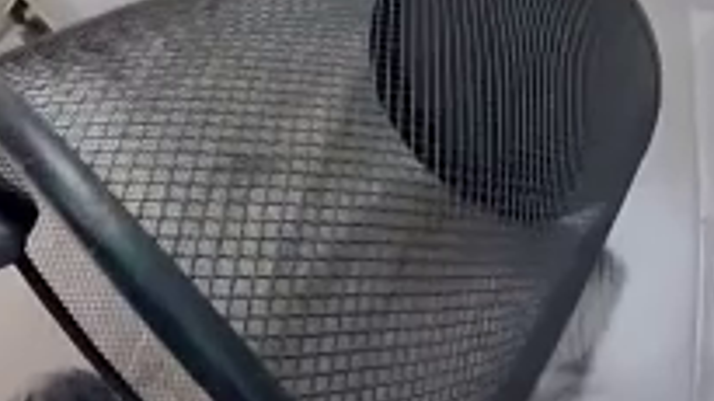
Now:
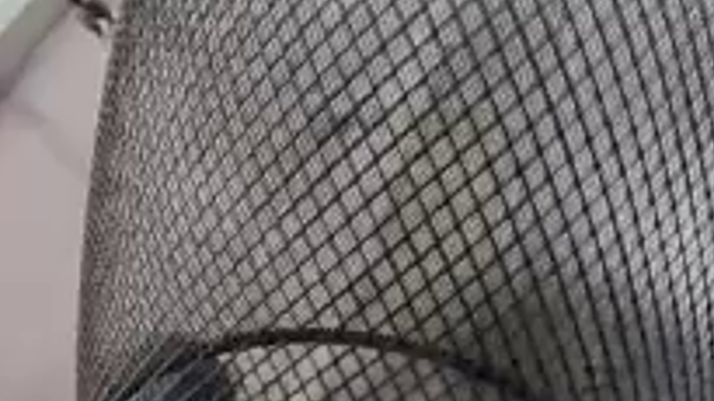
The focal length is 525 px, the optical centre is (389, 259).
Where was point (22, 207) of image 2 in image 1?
out of view
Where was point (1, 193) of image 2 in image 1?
out of view
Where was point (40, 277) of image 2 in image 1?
out of view
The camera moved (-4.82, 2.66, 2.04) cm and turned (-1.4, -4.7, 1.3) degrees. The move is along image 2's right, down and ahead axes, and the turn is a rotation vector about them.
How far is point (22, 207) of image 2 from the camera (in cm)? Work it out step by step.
Same point in image 1: out of view, so can't triangulate
Depth by eye ≈ 68.0 cm
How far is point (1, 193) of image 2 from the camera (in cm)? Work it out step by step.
Same point in image 1: out of view, so can't triangulate
Depth by eye ≈ 73.9 cm
